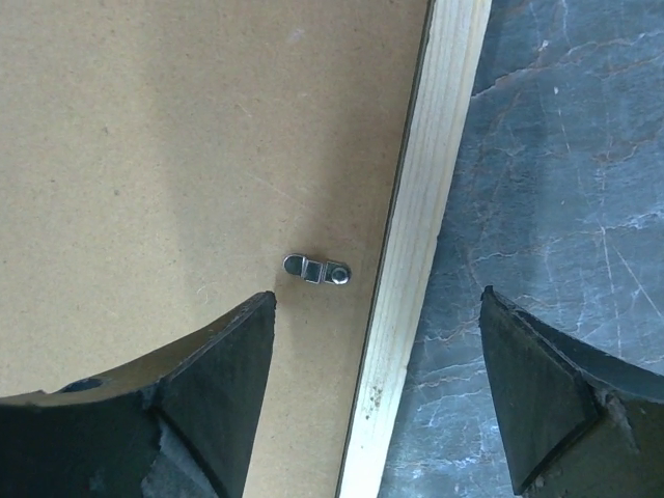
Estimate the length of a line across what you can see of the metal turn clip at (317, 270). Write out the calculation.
True span: about 2.3 cm
Endpoints: (283, 264), (350, 277)
Span in the image = sqrt((350 - 283)^2 + (277 - 264)^2) = 68 px
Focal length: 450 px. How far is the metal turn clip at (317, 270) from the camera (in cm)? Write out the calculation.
Distance = focal length * true span / span in the image = 450 * 2.3 / 68 = 15.2 cm
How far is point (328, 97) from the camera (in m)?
0.137
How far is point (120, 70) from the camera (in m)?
0.136
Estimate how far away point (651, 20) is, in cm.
13.6
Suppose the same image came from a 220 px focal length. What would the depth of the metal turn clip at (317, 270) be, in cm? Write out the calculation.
Distance = focal length * true span / span in the image = 220 * 2.3 / 68 = 7.4 cm
